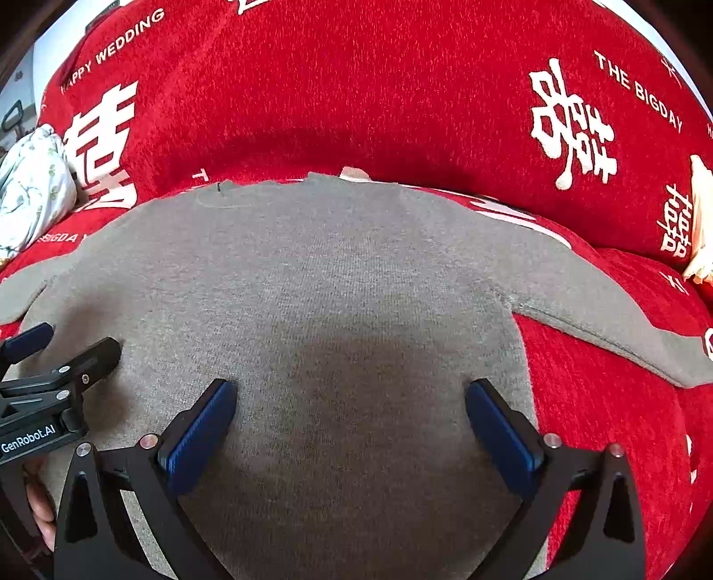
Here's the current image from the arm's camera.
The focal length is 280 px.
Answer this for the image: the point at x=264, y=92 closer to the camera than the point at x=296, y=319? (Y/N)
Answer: N
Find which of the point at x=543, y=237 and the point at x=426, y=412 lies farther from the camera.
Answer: The point at x=543, y=237
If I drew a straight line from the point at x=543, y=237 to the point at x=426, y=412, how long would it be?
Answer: 227 mm
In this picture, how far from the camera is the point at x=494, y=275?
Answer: 166 mm
